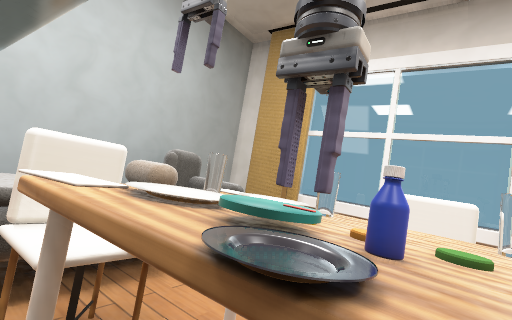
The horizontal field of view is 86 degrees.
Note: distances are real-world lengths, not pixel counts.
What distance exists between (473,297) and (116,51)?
10.318 ft

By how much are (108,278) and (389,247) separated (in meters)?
1.989

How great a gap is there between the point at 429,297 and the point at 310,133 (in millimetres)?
3234

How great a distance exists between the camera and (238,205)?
0.409 metres

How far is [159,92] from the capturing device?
10.226ft

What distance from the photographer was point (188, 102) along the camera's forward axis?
136.17 inches

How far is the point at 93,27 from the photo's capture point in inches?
98.90

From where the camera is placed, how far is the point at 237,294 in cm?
23.1

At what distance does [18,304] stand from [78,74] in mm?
1886

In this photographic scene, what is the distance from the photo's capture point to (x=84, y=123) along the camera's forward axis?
2.526 metres

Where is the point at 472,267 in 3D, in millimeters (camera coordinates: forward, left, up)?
(407, -323, -160)

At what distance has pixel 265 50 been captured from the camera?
421.7cm

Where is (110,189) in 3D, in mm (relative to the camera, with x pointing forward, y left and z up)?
(623, 332, -67)

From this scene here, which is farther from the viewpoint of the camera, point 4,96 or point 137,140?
point 137,140

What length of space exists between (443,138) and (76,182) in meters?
2.963

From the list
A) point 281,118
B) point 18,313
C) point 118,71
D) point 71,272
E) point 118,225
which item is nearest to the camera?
point 118,225

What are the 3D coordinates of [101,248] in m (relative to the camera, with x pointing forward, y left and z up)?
(1.013, 0.574, -0.329)

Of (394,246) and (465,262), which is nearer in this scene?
(394,246)

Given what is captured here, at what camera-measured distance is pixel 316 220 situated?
0.426m

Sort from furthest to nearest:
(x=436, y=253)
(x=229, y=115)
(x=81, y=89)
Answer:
1. (x=229, y=115)
2. (x=81, y=89)
3. (x=436, y=253)

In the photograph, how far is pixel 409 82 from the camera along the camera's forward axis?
2947 millimetres

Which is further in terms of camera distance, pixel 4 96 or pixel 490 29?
pixel 490 29

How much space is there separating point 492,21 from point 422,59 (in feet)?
2.185
